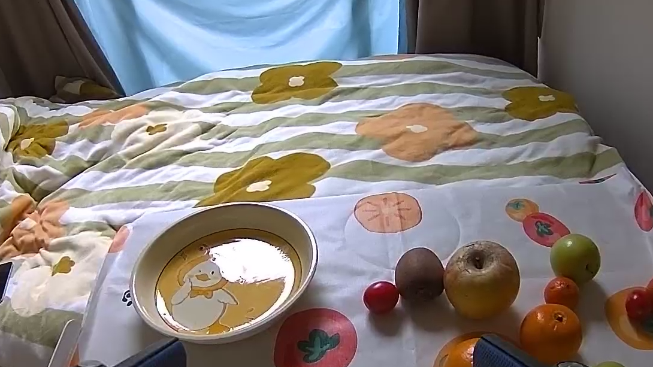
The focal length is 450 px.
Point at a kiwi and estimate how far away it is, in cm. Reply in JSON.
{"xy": [418, 276], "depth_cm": 41.5}
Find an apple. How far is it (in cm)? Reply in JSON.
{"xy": [481, 276], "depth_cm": 37.3}
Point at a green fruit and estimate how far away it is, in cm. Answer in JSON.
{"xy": [574, 254], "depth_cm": 40.1}
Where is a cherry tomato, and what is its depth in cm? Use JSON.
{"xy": [381, 294], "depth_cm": 41.4}
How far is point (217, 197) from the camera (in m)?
0.924
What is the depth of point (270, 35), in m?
1.613
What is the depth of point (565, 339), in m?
0.335
